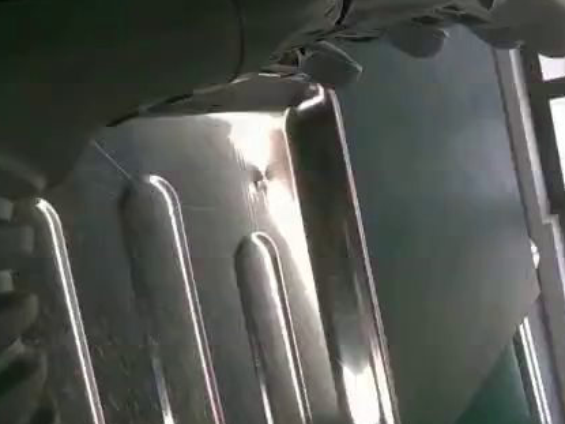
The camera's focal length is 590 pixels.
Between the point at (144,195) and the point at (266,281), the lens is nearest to the point at (144,195).
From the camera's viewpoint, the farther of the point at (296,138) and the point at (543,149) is the point at (543,149).
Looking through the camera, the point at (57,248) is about 7.7 inches away.
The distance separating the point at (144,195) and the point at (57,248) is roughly 1.5 inches.
